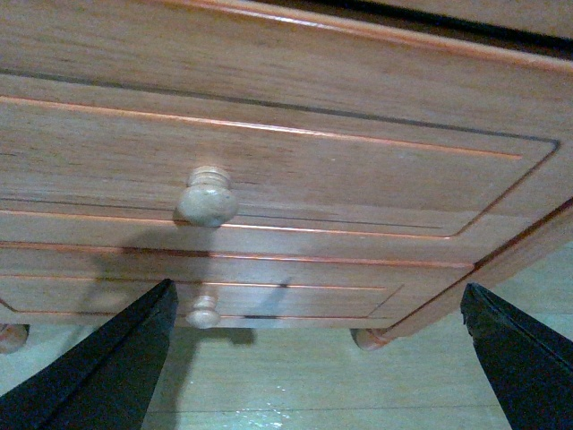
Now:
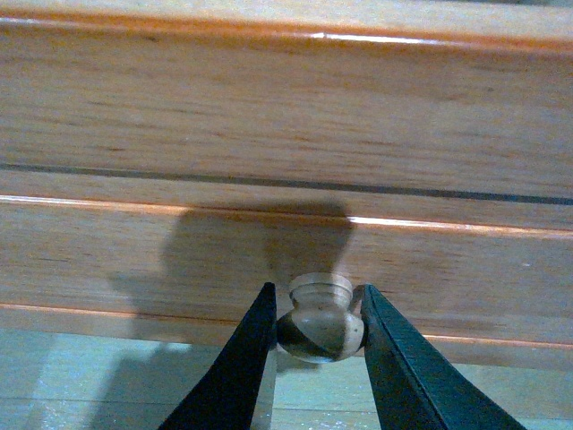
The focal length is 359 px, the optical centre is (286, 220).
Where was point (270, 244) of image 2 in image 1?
moved
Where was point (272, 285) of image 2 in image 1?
on the gripper
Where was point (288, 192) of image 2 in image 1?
moved
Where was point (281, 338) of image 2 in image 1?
on the gripper
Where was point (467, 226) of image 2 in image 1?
moved
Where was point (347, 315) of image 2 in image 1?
moved
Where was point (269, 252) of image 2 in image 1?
moved
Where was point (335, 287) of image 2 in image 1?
moved
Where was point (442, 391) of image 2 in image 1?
on the gripper
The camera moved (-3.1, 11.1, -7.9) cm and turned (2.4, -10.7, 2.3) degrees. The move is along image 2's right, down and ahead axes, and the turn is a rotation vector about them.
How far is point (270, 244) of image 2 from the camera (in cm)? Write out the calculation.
In image 1: it moved, so can't triangulate
Estimated depth ≈ 8.8 cm
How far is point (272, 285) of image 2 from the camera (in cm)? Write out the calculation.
In image 1: it moves with the camera, so can't triangulate
Estimated depth ≈ 9.2 cm
